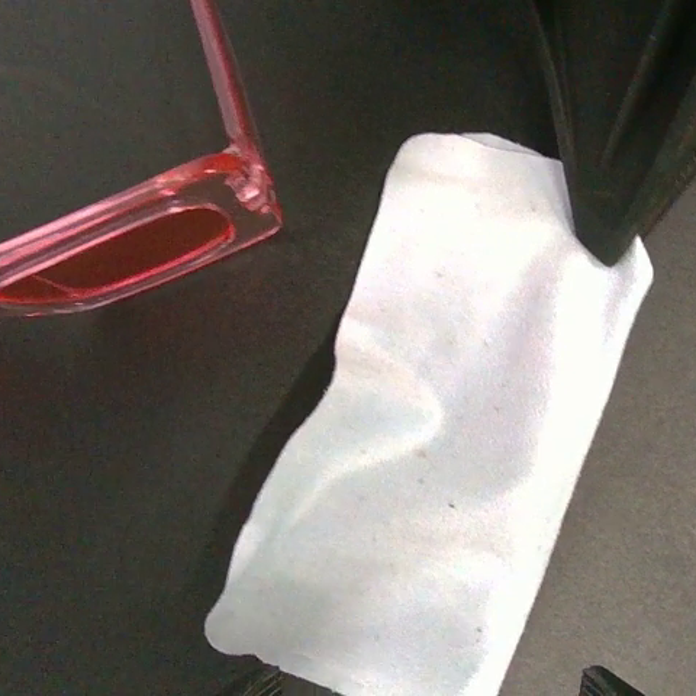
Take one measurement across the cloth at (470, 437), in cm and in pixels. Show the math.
True size: about 6.1 cm
Edges: (332, 384), (576, 478)
Size in the image = sqrt((576 - 332)^2 + (478 - 384)^2) = 261 px
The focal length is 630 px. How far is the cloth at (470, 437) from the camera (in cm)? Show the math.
Distance from the camera = focal length * true size / size in the image = 630 * 6.1 / 261 = 14.7 cm
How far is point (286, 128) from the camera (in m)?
0.162
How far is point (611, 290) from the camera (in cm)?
14.9
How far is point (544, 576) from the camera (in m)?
0.147
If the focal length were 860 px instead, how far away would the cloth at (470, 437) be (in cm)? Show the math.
Distance from the camera = focal length * true size / size in the image = 860 * 6.1 / 261 = 20.1 cm
